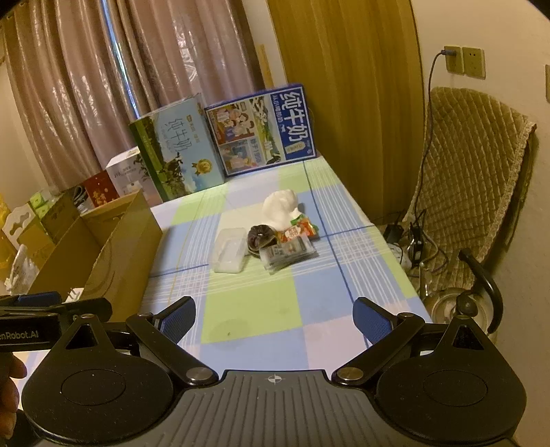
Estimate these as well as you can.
how far away is point (197, 290) from the camera in this shot
Report lengths in millimeters. Digits only. -> 433
Which is closer to the camera if you compare point (325, 76) and point (271, 214)? -> point (271, 214)
Point (124, 114) is how far from the camera in millimeters? Digits only. -> 1328
Camera distance of point (216, 383) in millimeters? Digits only. -> 54
What distance is point (143, 185) from the camera at in millimeters? Digits only. -> 700
depth from camera for point (407, 127)
Report lengths in millimeters. Digits only. -> 814
